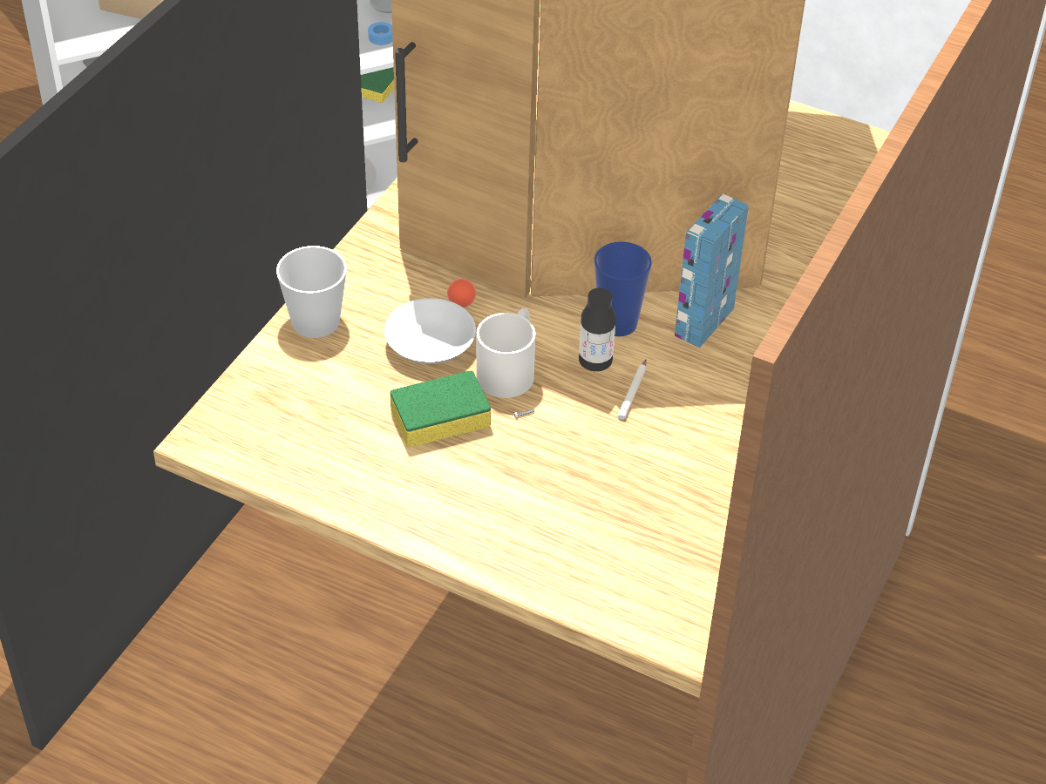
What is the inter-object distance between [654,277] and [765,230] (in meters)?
0.16

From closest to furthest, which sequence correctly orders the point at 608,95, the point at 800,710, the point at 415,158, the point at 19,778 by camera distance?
the point at 608,95, the point at 415,158, the point at 800,710, the point at 19,778

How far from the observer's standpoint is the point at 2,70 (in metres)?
4.21

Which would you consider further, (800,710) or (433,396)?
(800,710)

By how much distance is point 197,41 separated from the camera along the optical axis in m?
2.65

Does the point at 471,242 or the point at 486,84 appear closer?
the point at 486,84

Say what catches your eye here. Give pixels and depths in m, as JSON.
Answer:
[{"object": "box", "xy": [710, 269], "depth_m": 2.298}, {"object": "bottle", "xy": [597, 331], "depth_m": 2.307}]

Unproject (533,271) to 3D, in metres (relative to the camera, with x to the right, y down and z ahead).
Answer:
(0.014, -0.156, 2.419)

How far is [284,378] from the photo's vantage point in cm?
233.7

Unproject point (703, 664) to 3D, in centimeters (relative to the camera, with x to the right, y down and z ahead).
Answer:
(19.8, 29.8, 204.9)

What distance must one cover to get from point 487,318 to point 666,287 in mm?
280

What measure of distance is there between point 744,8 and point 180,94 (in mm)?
900

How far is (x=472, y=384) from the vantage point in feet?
7.51

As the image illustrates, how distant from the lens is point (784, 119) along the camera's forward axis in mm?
2273

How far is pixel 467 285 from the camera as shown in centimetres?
241.1

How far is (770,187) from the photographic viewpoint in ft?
7.71

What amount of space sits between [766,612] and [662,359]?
1.308ft

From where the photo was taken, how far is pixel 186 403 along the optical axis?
3006 millimetres
